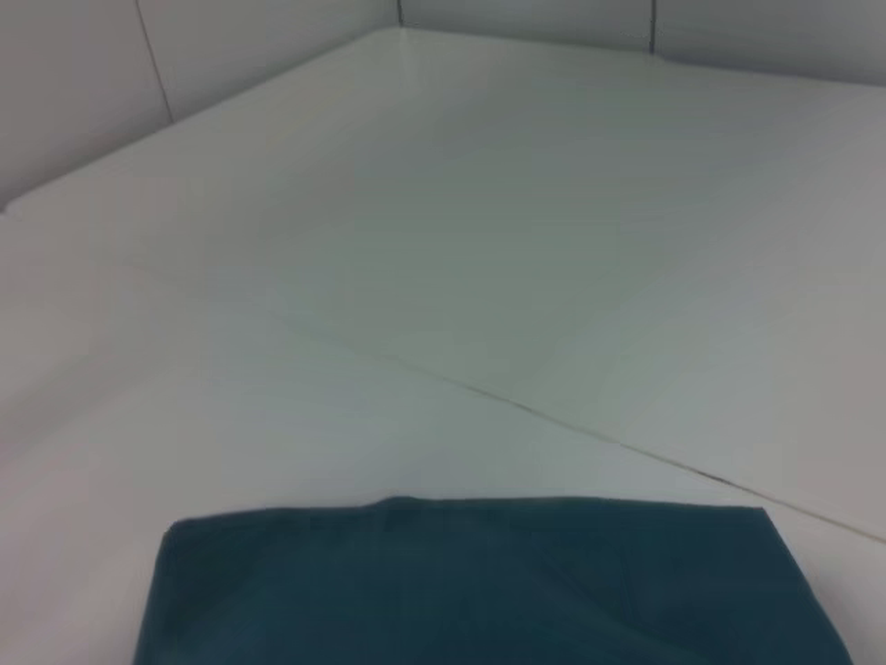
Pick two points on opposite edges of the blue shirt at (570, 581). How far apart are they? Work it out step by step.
Real size ≈ 29.0 cm
Edges: (152, 581), (806, 581)
Apparent size = 806 − 152 = 654 px
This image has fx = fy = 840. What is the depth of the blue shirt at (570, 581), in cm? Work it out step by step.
Depth = focal length × real size / apparent size = 840 × 29.0 / 654 = 37.2 cm
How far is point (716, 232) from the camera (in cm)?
62.7
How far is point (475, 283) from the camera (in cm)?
60.5
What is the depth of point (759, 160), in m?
0.719
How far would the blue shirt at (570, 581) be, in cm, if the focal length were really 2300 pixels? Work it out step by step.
Depth = focal length × real size / apparent size = 2300 × 29.0 / 654 = 102.0 cm
